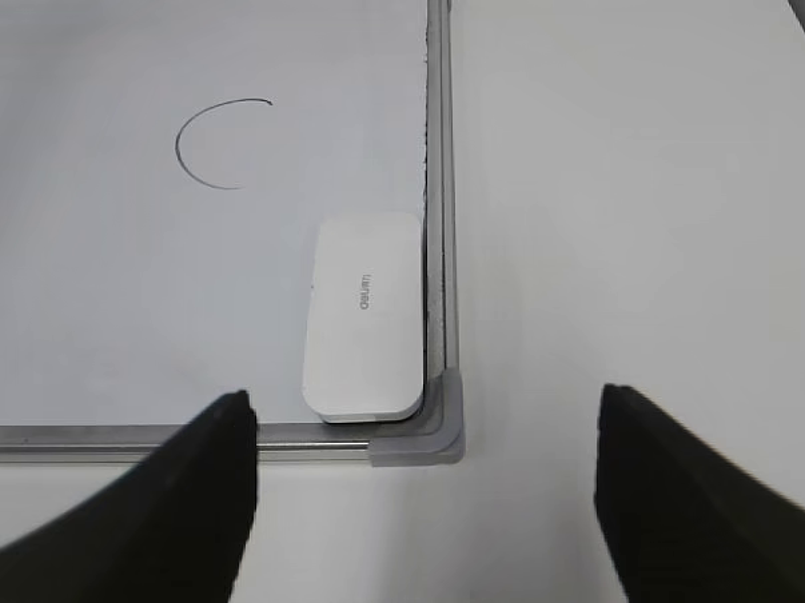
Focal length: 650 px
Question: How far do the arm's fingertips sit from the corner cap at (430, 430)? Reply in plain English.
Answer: The corner cap at (430, 430) sits 21.7 centimeters from the gripper's fingertips.

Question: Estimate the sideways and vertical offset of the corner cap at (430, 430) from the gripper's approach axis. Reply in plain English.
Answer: The in-plane displacement from the gripper axis to the corner cap at (430, 430) amounts to 0.6 centimeters to the right and 12.8 centimeters down.

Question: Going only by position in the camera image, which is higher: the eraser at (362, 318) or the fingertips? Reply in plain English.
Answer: The eraser at (362, 318) is higher in the camera image.

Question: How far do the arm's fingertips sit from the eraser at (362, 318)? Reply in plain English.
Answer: The eraser at (362, 318) sits 23.7 centimeters from the gripper's fingertips.

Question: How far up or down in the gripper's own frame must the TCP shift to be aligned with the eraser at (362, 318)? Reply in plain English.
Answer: The gripper's vertical error to the eraser at (362, 318), expressed in its own frame, is 8.5 centimeters down.

